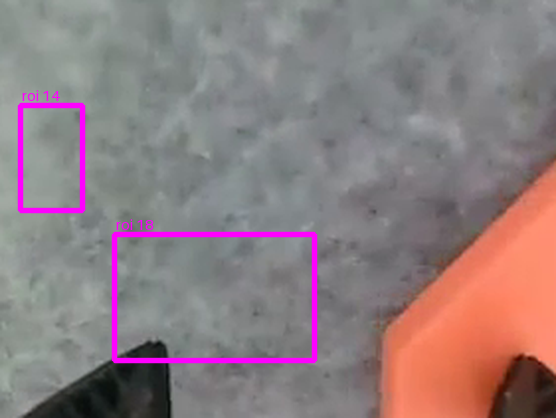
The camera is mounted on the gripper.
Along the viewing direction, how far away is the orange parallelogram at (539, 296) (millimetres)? 123 millimeters.
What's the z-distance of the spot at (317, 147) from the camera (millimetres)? 122 millimeters.
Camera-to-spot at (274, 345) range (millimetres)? 130 millimeters.
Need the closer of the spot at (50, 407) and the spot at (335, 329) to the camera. The spot at (50, 407).
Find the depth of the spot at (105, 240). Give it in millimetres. 124 millimeters.
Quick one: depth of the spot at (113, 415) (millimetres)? 107 millimeters.
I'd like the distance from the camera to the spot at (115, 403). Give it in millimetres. 110 millimeters.
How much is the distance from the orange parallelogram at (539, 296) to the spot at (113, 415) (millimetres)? 59 millimeters.
